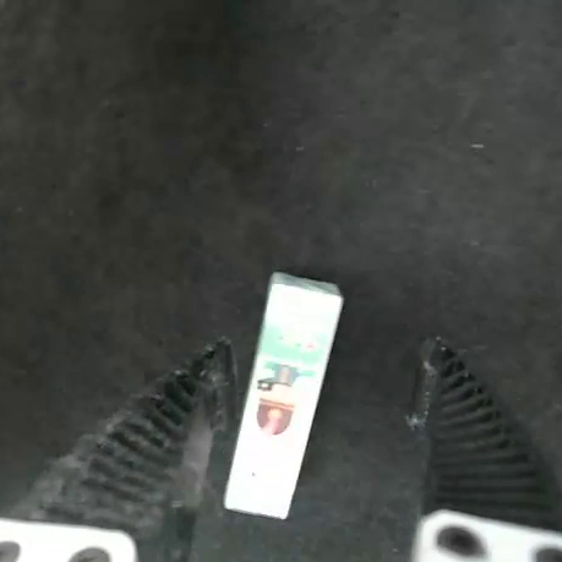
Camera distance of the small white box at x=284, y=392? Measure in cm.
14.3 cm
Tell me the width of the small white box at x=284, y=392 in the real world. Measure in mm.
18 mm
